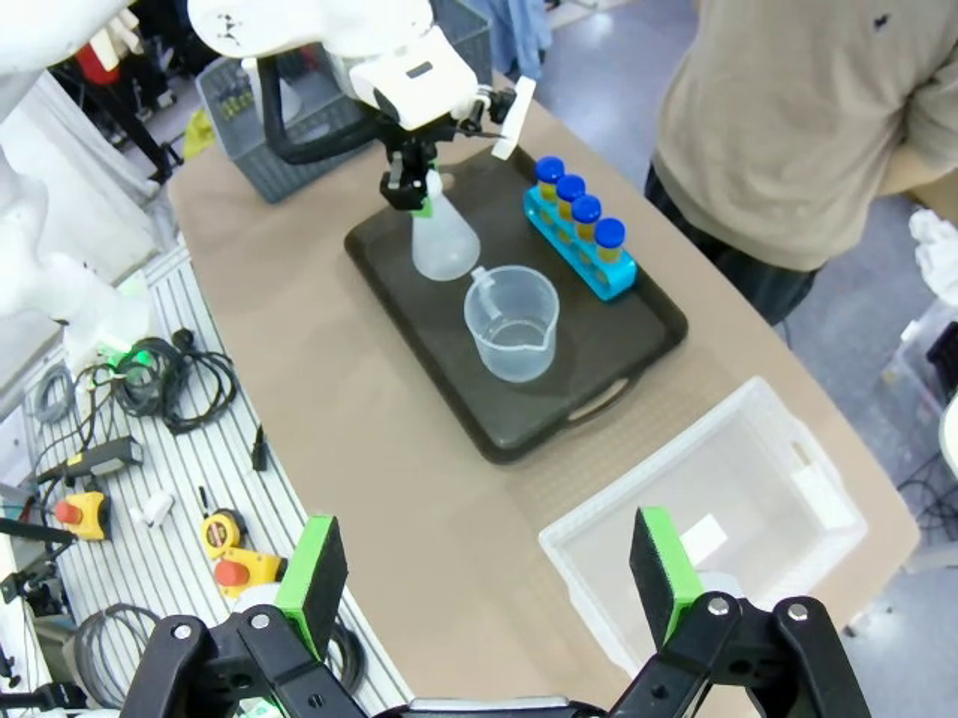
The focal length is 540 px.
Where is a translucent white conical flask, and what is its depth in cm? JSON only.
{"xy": [446, 247], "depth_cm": 61.9}
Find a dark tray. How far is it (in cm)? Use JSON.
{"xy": [614, 340], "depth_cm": 63.6}
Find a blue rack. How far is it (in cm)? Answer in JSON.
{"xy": [606, 277], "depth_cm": 61.1}
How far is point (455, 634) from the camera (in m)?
0.539
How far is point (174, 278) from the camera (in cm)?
94.6
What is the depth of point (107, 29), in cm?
121.9
